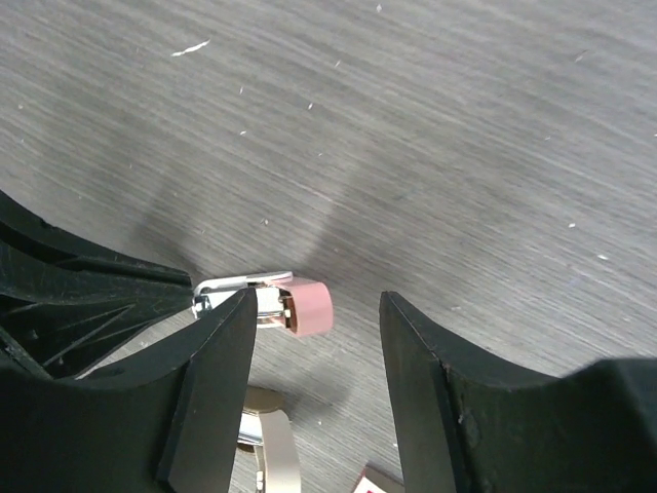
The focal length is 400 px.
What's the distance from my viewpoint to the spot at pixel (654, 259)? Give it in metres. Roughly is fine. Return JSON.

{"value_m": 0.20}

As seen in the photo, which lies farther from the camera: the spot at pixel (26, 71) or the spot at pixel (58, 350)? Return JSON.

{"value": "spot at pixel (26, 71)"}

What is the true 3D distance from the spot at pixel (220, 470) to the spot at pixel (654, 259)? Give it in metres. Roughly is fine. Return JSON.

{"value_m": 0.22}

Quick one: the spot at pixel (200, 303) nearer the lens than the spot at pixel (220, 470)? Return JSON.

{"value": false}

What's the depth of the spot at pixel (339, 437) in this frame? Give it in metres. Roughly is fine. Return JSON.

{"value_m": 0.24}

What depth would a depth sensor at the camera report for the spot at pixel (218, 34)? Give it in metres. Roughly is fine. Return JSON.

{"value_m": 0.24}

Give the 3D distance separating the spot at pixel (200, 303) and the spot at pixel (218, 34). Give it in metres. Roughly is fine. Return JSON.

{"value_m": 0.16}

